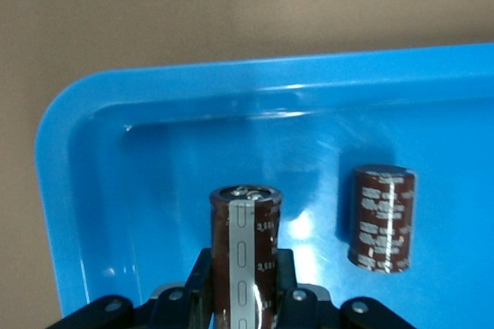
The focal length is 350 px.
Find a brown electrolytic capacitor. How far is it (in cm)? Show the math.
Pixel: (245, 214)
Edge pixels: (213, 267), (276, 267)
Size in pixels = 276 - 213 = 63 px
Actual size ≈ 2.5 cm
Depth = focal length * actual size / size in pixels = 350 * 2.5 / 63 = 13.9 cm
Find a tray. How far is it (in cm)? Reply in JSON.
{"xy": [136, 146], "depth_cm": 17.0}
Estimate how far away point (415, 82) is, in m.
0.148
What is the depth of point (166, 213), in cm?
17.7
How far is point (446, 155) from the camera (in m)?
0.183
